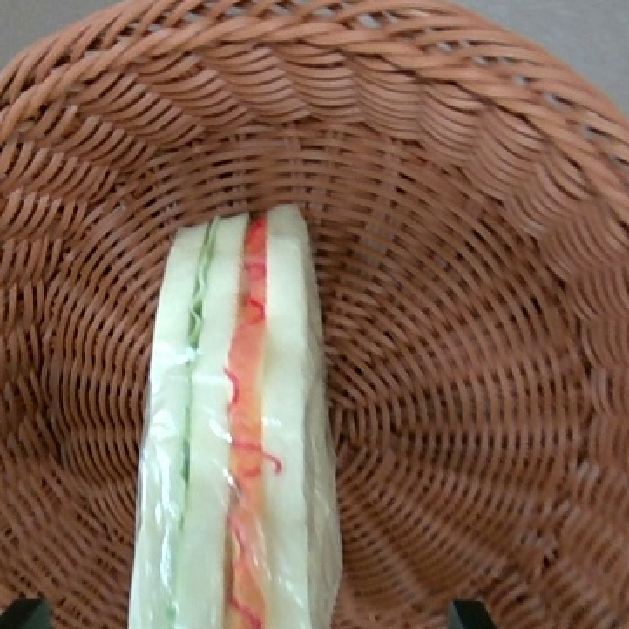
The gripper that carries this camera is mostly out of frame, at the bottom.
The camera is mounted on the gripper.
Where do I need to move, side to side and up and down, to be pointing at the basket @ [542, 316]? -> right: 96 mm / up: 67 mm
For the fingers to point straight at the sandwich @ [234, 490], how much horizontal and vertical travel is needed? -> left: 7 mm / up: 23 mm
